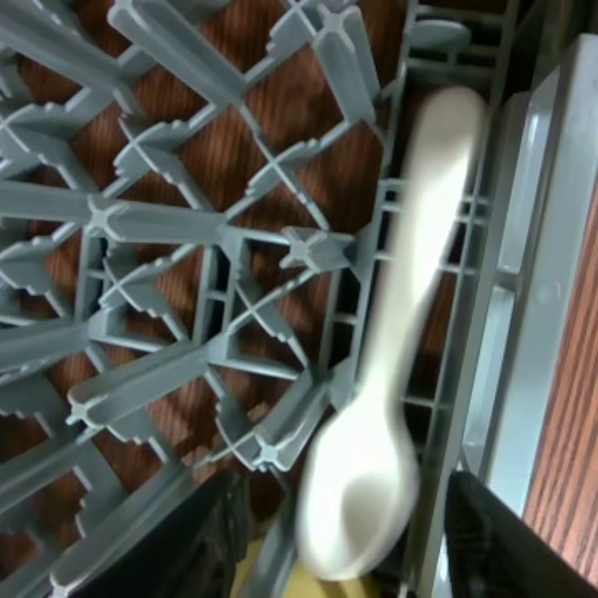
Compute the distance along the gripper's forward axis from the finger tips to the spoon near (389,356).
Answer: In the pointing direction, the distance still to close between the jaws and the spoon near (389,356) is 104 mm.
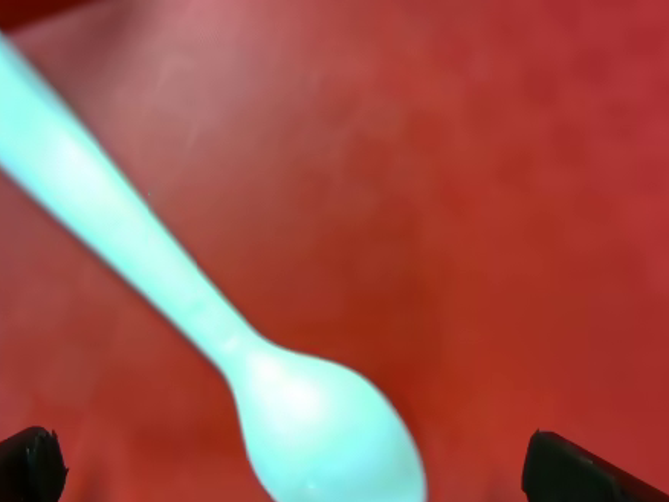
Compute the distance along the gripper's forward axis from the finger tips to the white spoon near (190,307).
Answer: In the pointing direction, the distance still to close between the jaws and the white spoon near (190,307) is 33 mm.
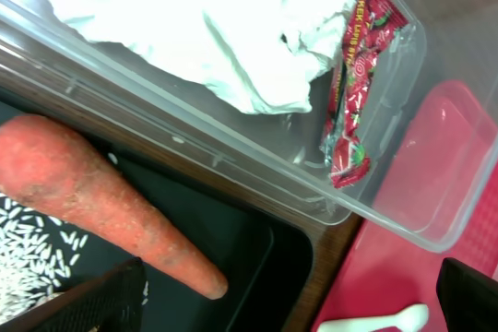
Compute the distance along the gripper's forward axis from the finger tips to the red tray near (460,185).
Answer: In the pointing direction, the distance still to close between the jaws and the red tray near (460,185) is 75 mm.
